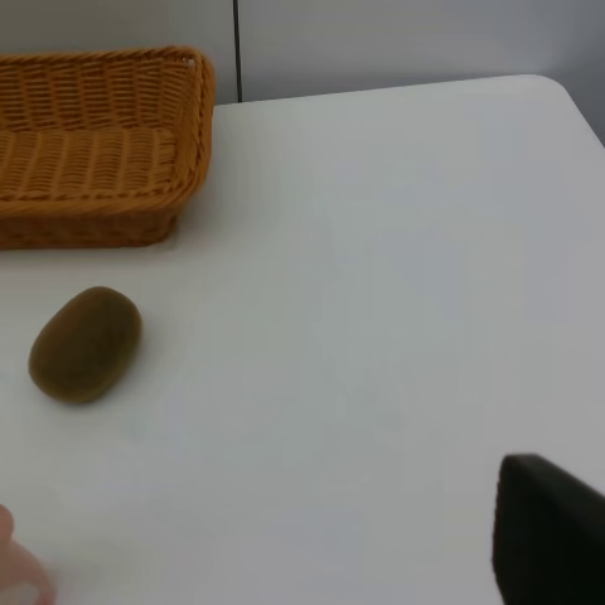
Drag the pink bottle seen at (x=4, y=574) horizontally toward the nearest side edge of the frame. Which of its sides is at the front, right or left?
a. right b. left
b.
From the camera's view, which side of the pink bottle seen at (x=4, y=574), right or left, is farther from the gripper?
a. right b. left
b.
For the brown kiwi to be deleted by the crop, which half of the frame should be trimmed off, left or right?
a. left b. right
a.
